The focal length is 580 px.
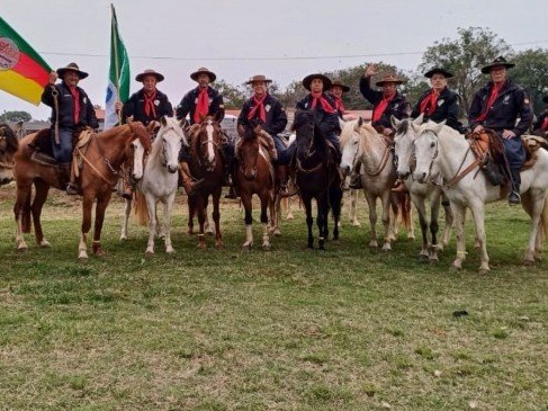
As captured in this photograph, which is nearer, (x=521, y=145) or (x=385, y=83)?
(x=521, y=145)

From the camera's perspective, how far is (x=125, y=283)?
24.5ft

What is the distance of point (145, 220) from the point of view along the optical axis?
10.7m

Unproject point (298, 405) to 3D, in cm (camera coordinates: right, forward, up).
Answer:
(18, 415, -144)

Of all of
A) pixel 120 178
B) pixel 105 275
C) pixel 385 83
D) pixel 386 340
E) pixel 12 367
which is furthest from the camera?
pixel 385 83

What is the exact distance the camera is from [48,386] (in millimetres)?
4259

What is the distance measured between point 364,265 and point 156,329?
13.6 feet

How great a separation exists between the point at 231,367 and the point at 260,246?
574cm

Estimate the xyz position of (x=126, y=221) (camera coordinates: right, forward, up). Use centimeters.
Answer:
(-290, 1121, -31)

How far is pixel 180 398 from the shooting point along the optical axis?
13.8ft

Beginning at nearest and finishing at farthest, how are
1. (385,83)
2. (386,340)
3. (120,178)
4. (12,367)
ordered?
(12,367)
(386,340)
(120,178)
(385,83)

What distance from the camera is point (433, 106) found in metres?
10.2

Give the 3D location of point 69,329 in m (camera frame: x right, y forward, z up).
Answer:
(-2.01, 5.48, -1.21)

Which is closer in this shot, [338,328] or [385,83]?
[338,328]

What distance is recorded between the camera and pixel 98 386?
169 inches

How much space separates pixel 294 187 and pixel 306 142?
2.66 meters

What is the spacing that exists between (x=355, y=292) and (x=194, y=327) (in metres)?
2.37

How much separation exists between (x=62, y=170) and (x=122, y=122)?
7.11ft

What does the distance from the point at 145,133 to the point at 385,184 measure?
413 centimetres

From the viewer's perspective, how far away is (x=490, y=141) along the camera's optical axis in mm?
8823

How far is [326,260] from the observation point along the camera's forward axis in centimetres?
924

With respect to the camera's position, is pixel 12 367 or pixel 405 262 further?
pixel 405 262

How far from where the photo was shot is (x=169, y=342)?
5.28m
